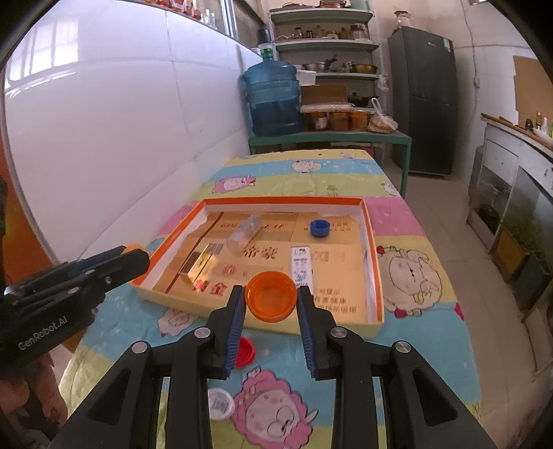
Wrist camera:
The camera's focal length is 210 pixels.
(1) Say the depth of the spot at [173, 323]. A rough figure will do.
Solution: about 22 cm
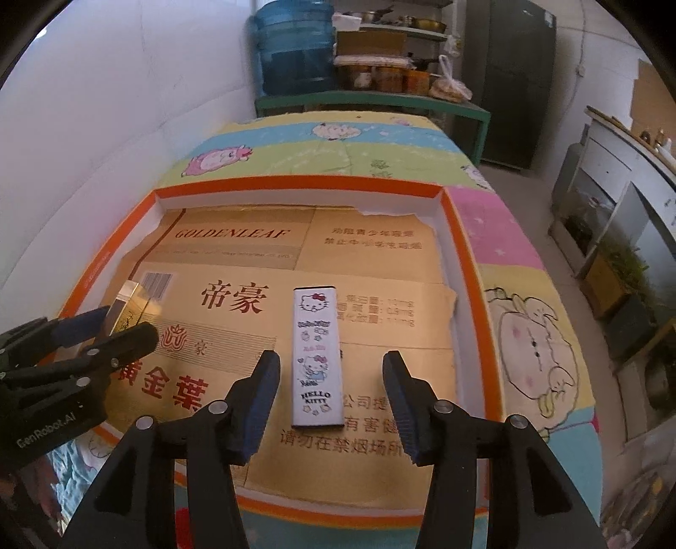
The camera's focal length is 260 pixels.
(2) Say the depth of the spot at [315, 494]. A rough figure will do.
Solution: about 9 cm
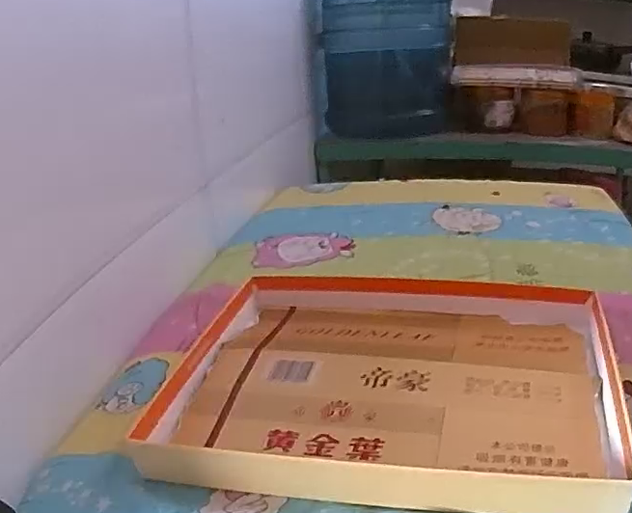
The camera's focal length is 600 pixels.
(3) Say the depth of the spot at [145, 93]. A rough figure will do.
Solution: about 56 cm
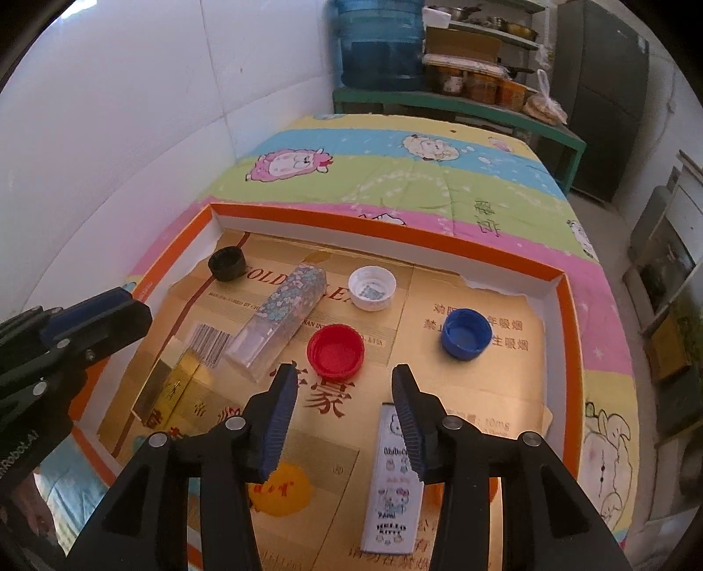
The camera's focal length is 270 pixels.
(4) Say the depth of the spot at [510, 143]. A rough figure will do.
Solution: about 39 cm
